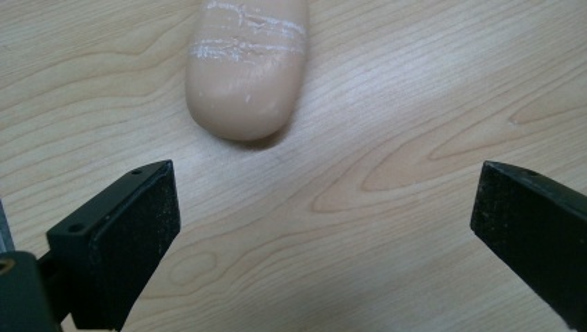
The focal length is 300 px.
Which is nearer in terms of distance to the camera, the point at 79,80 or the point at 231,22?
the point at 231,22

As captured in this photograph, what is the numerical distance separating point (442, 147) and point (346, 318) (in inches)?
3.96

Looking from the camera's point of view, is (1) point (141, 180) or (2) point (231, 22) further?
(2) point (231, 22)

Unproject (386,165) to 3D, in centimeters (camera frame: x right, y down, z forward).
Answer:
(4.9, -0.1, 15.7)

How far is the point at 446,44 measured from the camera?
0.167 metres

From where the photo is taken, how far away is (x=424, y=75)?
164 mm

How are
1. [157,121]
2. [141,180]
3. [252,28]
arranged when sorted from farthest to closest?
[157,121], [252,28], [141,180]

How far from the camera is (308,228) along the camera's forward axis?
0.500 feet

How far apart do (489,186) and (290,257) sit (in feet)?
0.314

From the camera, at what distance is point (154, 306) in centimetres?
14.8

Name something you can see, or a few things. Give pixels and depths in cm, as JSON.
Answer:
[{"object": "soap", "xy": [247, 65], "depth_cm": 13.7}]

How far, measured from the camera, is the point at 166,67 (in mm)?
166

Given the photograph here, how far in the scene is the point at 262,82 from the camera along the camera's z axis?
13.7 centimetres

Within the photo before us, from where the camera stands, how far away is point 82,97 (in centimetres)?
16.3

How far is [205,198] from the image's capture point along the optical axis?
155 millimetres

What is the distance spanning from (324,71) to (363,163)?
55 mm

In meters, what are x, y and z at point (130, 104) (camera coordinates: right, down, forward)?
(-0.089, -0.034, 0.163)

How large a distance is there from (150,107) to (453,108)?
0.164m
